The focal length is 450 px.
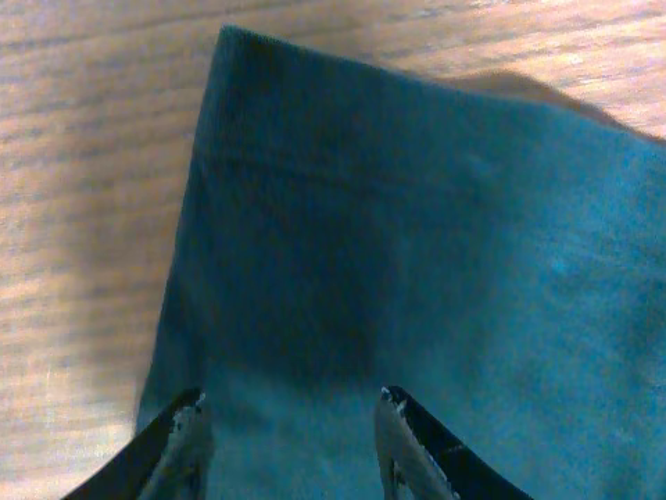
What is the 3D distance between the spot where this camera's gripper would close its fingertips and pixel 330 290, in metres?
0.028

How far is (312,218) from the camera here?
104mm

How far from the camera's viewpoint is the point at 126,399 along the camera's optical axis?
4.14 inches

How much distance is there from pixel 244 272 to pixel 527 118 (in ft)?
0.238

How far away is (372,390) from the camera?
0.110 meters

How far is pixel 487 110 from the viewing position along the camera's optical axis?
4.07 inches

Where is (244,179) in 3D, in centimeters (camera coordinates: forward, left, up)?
(10.1, 2.0, 1.6)

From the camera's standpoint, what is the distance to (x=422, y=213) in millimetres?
106

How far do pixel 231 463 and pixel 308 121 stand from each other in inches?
3.30

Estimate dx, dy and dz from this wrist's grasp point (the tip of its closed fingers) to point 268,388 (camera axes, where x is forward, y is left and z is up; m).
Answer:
(0.013, 0.007, 0.001)

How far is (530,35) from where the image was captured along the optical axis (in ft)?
0.337

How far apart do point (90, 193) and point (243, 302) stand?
0.140 ft

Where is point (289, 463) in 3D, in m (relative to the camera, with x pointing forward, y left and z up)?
(0.110, 0.011, -0.053)

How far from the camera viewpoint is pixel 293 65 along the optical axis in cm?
9.9

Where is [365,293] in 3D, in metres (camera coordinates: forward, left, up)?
(0.107, -0.007, -0.010)

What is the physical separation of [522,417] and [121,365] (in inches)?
3.88

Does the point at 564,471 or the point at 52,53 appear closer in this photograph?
the point at 52,53

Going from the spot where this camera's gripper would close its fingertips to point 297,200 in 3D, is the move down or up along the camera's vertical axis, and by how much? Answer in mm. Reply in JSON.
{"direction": "up", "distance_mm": 45}

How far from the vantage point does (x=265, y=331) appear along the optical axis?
106 millimetres

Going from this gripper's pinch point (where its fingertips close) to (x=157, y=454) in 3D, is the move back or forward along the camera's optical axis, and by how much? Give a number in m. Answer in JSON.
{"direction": "back", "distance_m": 0.032}

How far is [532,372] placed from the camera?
0.113 meters

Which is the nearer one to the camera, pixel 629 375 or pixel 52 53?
pixel 52 53

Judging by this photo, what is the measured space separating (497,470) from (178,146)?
110mm

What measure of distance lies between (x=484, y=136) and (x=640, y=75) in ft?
0.123
